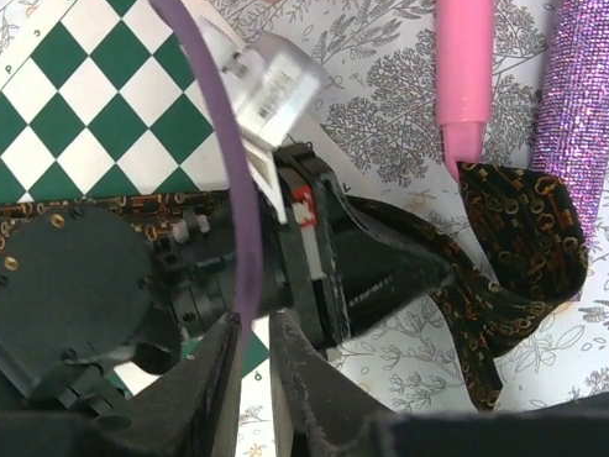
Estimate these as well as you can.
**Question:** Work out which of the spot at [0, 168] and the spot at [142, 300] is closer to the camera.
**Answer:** the spot at [142, 300]

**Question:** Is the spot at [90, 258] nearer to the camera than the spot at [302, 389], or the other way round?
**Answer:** the spot at [302, 389]

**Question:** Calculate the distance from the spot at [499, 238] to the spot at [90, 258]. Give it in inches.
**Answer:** 9.5 inches

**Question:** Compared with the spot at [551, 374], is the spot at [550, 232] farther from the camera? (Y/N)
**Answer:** N

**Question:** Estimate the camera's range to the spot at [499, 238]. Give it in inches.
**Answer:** 12.9 inches

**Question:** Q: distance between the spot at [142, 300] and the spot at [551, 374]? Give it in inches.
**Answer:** 11.3 inches

